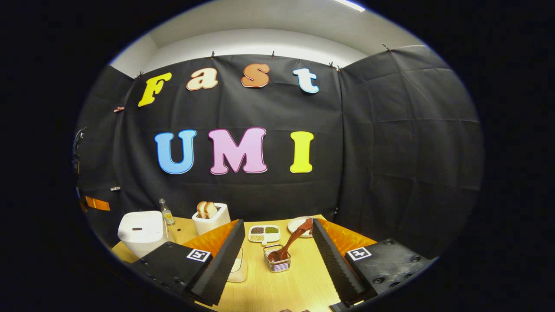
Q1. Straight-line distance, the point at <240, 179> to the point at <304, 63> in cm? Digits only.
A1. 126

Q2. Straight-line distance, the point at <173, 225> to the point at <269, 125> in cm? Digits only.
A2. 100

Q3. Straight-line distance, the point at <263, 199> to the point at <373, 216> in cm? Digits only.
A3. 81

Q4. What's the depth to the point at <269, 125> in cm? Digits only.
A4. 89

Q5. What depth does the camera see the point at <336, 188> at in cm? Digits only.
A5. 102

Q6. Which has the larger depth value, the point at <173, 225> or the point at <373, 216>?
A6. point at <373, 216>

